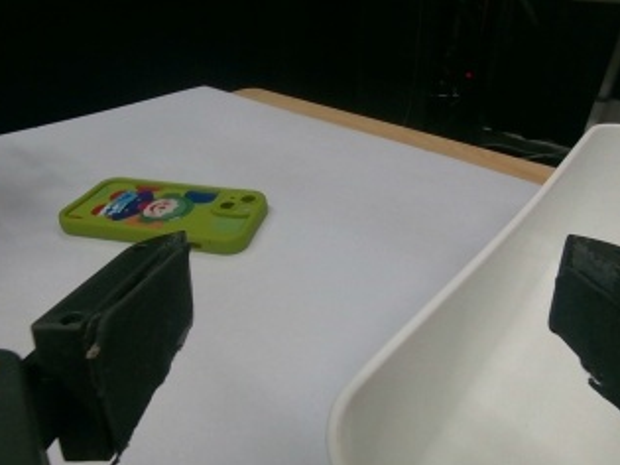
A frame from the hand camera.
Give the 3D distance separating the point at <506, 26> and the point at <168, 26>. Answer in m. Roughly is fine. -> 1.08 m.
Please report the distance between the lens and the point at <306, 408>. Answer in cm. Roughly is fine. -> 20 cm.
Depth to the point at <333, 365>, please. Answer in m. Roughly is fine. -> 0.22 m.
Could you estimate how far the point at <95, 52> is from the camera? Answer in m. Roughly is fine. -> 1.08 m.
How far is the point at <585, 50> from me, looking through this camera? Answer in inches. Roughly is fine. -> 69 in.
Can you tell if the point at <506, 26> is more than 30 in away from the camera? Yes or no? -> Yes.
